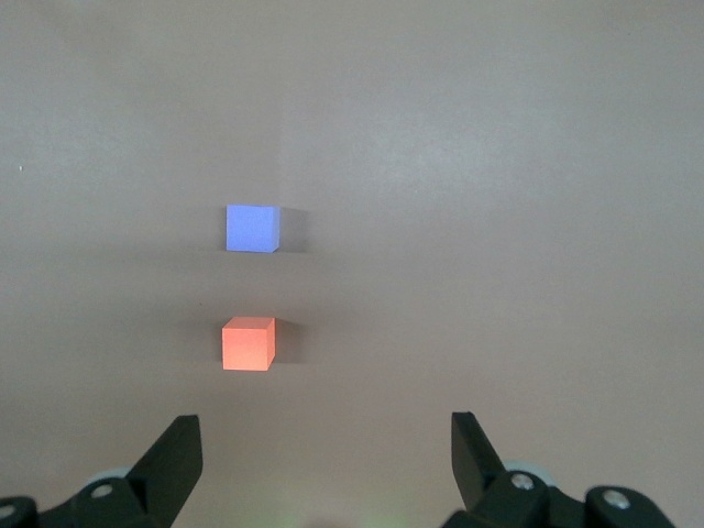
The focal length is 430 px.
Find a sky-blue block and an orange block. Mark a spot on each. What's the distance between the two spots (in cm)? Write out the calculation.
Sky-blue block: at (253, 224), depth ≈ 56.0 cm
Orange block: at (248, 336), depth ≈ 58.3 cm
Difference in the image plane ≈ 15.1 cm
Depth difference = 58.3 − 56.0 = 2.3 cm
Total distance = √(difference in the image plane² + depth difference²) = √(15.1² + 2.3²) = 15.3 cm
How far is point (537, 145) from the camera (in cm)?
59.6
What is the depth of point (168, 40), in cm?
57.6
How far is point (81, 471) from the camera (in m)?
0.689
